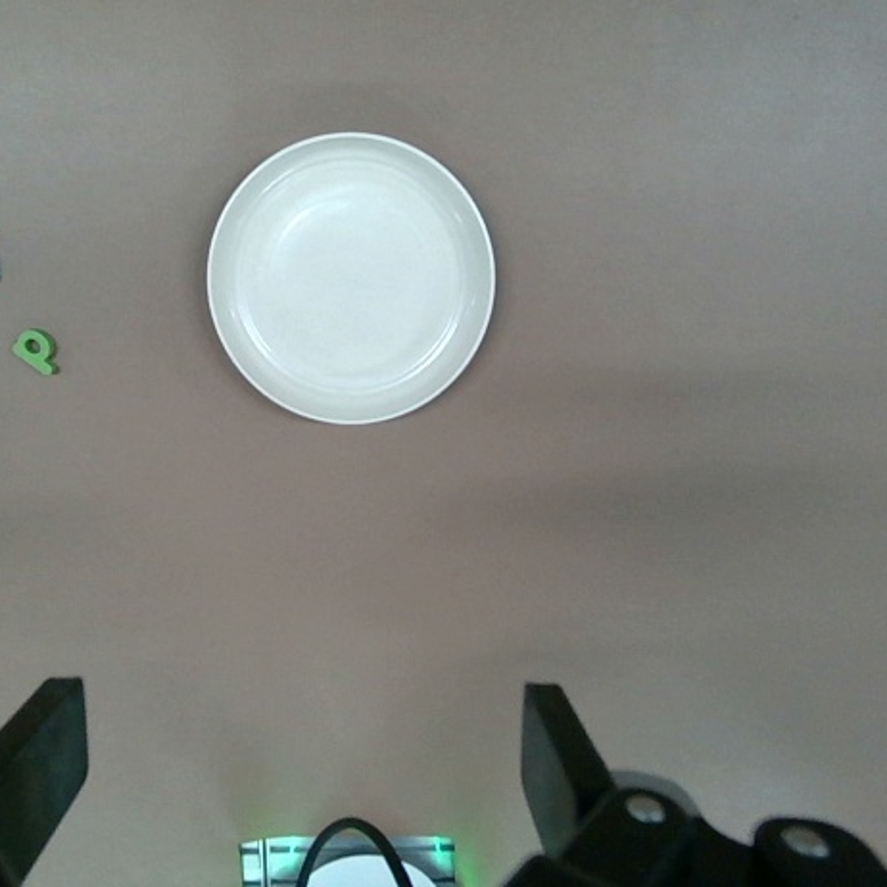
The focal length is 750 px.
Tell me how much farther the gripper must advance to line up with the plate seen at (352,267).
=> Approximately 38.1 cm
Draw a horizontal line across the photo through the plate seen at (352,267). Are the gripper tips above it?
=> No
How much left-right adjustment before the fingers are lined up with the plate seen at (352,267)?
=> Right: 0.9 cm
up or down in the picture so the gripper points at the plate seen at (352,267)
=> Up
